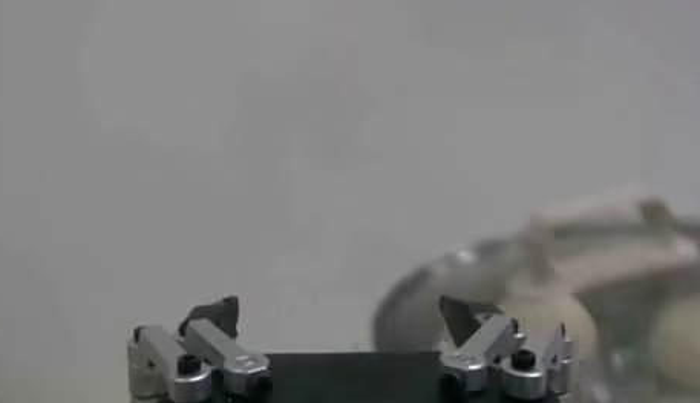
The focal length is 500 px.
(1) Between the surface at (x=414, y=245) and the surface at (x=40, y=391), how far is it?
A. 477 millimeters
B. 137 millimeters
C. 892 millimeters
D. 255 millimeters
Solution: A.
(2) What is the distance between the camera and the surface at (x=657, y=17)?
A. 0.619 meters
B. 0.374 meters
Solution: A.
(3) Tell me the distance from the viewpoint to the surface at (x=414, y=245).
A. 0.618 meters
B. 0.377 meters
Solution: A.
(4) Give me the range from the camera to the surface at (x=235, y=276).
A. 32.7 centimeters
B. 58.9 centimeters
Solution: B.
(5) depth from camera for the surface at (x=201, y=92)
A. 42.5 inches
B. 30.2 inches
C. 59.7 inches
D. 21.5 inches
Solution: D.
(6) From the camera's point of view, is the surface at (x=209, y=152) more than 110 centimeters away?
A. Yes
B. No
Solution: B.
